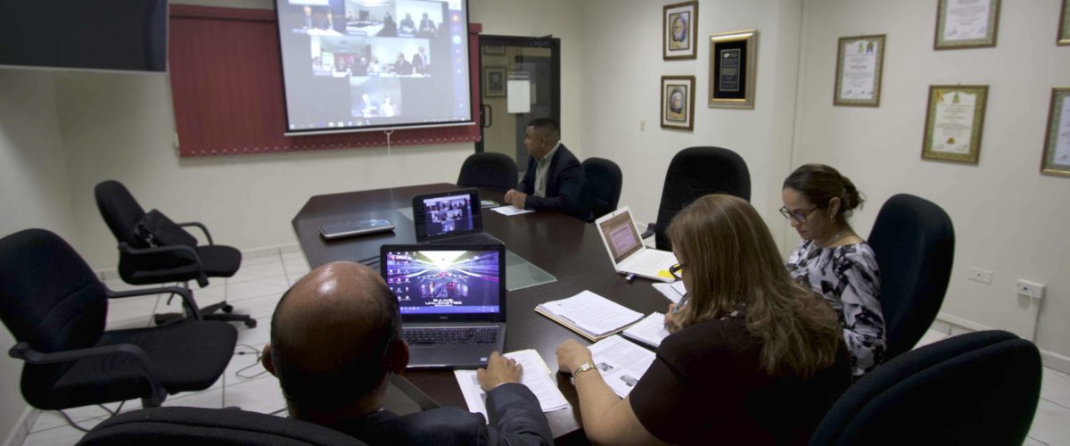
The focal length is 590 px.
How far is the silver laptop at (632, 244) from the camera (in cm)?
223.6
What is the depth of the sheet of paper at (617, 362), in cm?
148.1
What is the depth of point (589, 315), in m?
1.770
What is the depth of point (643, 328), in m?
1.641
